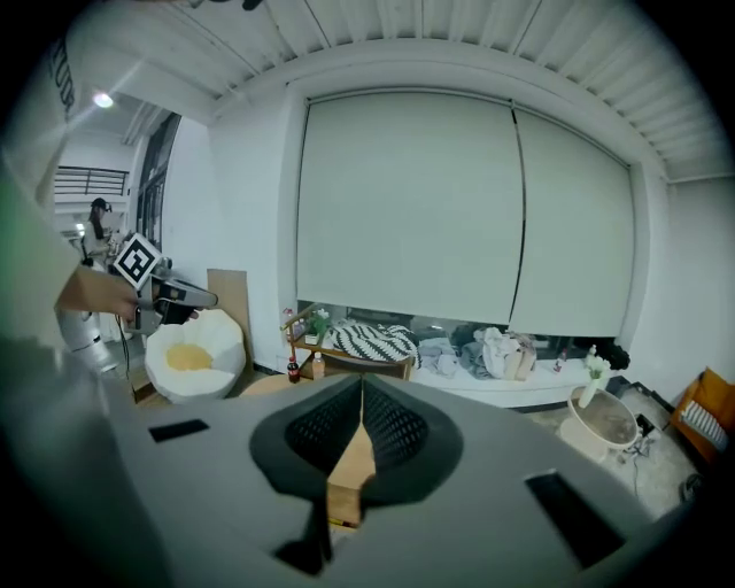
Q1. what's the real distance point (x=448, y=275) to point (x=392, y=224)
A1. about 53.1 cm

Q2. Is point (x=275, y=256) nearer than 70 cm to the camera or not?
A2. no

Q3. Tell me the distance between the camera and point (x=240, y=242).
A3. about 126.4 cm

Q4. What's the distance to point (x=448, y=275) from the camera position?
A4. about 115.1 cm

